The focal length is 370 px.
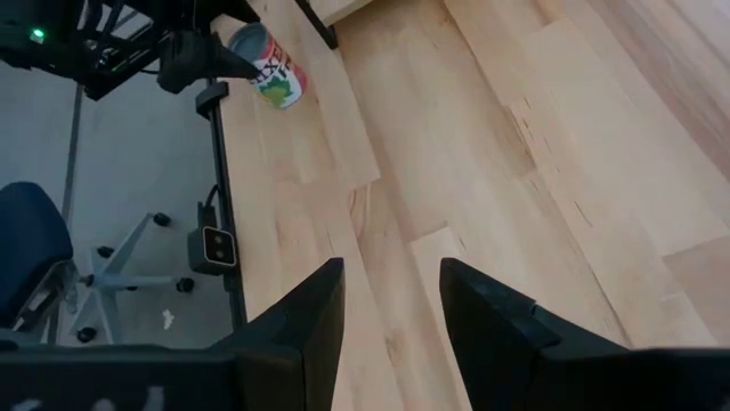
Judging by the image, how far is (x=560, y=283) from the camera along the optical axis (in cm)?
29.9

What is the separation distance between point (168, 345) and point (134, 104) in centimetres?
145.6

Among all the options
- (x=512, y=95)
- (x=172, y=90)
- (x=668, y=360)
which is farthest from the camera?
(x=512, y=95)

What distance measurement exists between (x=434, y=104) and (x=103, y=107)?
260.9cm

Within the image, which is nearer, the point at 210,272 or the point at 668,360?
the point at 668,360

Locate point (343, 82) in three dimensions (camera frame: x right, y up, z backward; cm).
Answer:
(-2.2, 15.6, -46.0)

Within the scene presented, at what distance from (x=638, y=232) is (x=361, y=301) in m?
0.242

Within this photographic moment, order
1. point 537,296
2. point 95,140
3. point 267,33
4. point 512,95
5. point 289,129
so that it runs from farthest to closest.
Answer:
point 95,140 > point 289,129 > point 267,33 > point 512,95 > point 537,296

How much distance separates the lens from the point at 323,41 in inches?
19.58

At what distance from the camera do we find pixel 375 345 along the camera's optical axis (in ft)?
1.131

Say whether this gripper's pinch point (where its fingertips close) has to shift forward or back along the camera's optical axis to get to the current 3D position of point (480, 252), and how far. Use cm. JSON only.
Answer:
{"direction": "forward", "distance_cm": 22.3}

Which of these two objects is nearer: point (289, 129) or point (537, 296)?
point (537, 296)

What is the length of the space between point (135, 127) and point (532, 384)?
2.474m

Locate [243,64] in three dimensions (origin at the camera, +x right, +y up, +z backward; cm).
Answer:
(-12.4, 15.1, -38.7)

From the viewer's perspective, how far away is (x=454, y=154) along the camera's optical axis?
1.216 ft

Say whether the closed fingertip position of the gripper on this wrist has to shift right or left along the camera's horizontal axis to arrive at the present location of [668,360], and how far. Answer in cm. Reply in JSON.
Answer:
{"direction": "right", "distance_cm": 2.0}

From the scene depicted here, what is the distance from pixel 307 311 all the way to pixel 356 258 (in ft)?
1.014

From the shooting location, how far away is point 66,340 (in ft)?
5.562

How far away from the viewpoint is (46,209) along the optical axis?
1.277 m

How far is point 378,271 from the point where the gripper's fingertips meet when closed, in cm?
26.0

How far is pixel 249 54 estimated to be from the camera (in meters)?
0.404

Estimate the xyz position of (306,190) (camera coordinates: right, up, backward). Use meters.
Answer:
(-0.064, 0.022, -0.432)

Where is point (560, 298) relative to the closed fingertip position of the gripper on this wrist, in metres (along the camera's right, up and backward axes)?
(0.150, -0.054, -0.187)

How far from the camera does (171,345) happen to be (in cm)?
150.1

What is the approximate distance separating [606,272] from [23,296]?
156.5 cm

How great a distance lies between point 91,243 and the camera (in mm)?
1920

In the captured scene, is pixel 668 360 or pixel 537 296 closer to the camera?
pixel 668 360
